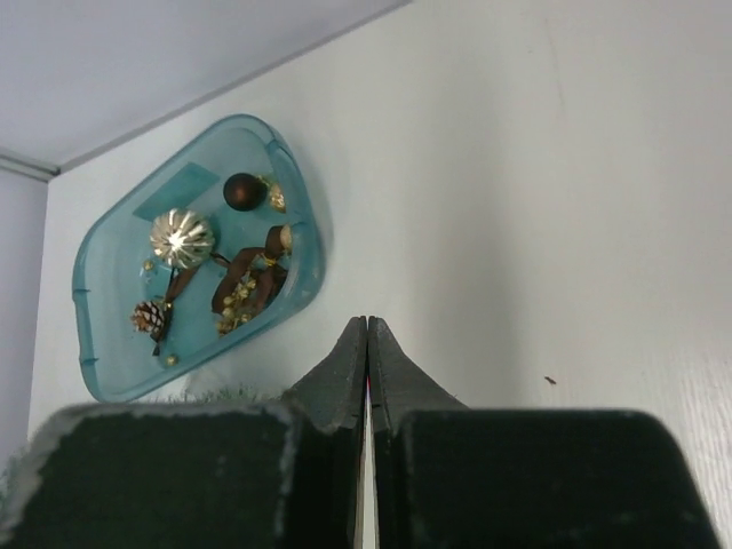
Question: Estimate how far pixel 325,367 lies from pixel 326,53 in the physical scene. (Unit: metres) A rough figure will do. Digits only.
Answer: 0.55

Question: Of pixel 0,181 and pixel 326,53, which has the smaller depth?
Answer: pixel 326,53

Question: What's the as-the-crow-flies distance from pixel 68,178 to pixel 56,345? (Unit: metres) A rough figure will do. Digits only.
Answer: 0.30

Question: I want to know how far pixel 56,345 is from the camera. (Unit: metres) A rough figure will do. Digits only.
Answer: 0.74

